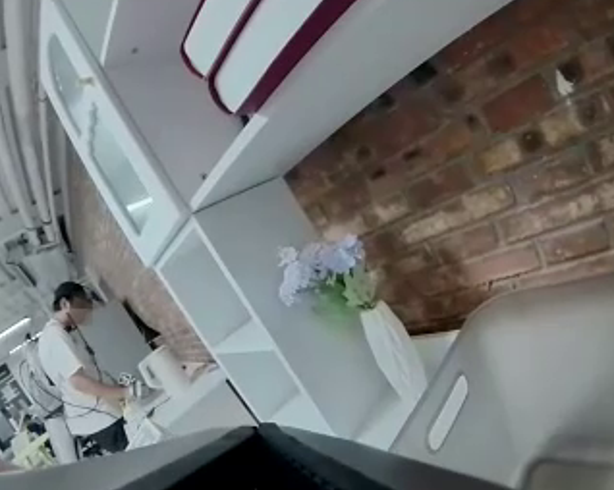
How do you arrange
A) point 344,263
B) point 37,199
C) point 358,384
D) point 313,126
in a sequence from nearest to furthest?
point 313,126 < point 344,263 < point 358,384 < point 37,199

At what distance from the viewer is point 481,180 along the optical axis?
45.6 cm

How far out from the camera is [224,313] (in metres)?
0.69

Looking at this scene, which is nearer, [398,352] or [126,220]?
[398,352]

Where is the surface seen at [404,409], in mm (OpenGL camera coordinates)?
(192, -302, -492)

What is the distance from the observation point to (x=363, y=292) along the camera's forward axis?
474 millimetres

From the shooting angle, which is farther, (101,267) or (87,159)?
(101,267)

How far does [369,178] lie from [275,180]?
0.18 meters

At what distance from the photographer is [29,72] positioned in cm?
97.8

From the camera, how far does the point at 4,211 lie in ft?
6.57

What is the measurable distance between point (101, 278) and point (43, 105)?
6.486 feet

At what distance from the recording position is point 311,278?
0.42 metres

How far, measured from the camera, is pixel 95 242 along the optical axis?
2096 millimetres

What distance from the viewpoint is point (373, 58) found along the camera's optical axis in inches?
11.08

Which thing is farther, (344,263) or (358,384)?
(358,384)

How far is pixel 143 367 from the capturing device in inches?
48.39

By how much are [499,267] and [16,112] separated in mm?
2145

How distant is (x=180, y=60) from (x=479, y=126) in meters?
0.55

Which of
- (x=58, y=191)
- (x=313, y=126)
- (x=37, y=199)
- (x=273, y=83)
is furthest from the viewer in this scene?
(x=58, y=191)

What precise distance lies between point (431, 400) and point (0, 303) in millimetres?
4838

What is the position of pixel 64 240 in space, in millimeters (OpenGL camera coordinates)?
(-2877, 140, -2807)

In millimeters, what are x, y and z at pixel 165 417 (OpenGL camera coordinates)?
(-621, -770, -1065)

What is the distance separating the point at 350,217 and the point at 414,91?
0.27 metres
